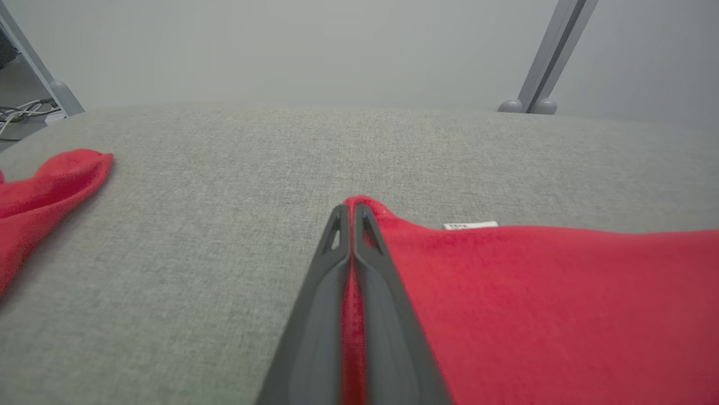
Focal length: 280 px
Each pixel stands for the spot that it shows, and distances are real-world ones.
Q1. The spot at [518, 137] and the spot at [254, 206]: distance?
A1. about 18.6 centimetres

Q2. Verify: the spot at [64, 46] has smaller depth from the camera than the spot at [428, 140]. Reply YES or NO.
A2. NO

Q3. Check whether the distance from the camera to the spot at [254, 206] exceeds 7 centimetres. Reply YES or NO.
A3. YES

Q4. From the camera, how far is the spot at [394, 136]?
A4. about 20.0 centimetres

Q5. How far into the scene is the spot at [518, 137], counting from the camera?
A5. about 19.8 centimetres

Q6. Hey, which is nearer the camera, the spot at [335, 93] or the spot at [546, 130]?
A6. the spot at [546, 130]

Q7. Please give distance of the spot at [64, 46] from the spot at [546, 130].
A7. about 84.2 centimetres

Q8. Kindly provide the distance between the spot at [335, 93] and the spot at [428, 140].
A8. about 38.1 centimetres

